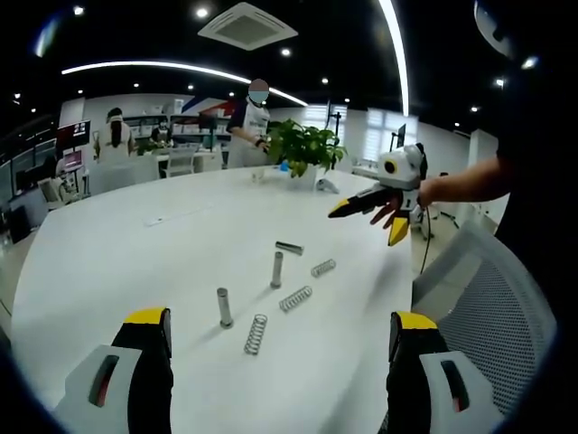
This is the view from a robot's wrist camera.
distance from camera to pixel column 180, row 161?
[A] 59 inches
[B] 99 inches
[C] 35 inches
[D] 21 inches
B
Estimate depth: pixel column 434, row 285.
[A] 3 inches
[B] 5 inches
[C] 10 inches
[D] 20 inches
C
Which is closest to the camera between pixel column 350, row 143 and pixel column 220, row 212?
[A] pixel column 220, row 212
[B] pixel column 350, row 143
A
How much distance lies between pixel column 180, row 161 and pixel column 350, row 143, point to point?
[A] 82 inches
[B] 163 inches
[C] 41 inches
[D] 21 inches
B
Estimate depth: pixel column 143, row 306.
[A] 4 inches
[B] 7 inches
B
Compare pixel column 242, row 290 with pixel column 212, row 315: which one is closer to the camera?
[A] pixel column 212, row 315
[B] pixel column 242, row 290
A
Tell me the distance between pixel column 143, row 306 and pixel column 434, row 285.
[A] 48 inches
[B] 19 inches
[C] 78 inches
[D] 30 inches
B
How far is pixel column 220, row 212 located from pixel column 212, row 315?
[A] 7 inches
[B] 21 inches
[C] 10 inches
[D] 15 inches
D
